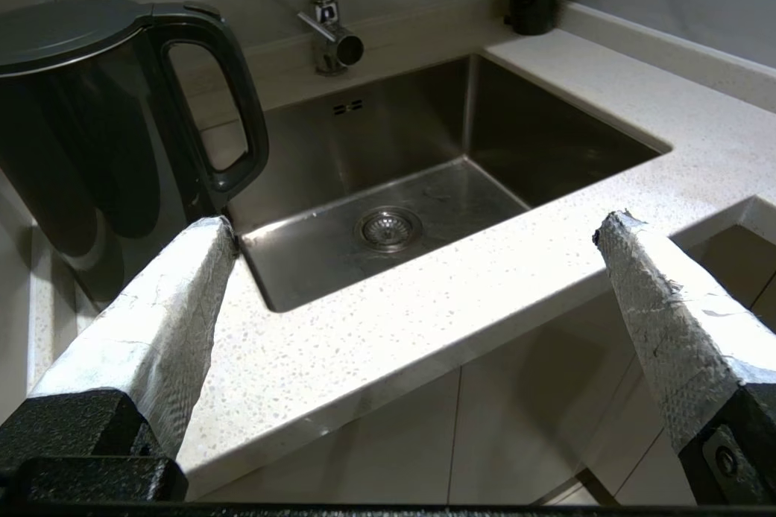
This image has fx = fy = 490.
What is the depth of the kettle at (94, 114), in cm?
33.1
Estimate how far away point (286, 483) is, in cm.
40.7
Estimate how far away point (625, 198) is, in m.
0.507
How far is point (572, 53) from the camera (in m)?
0.783
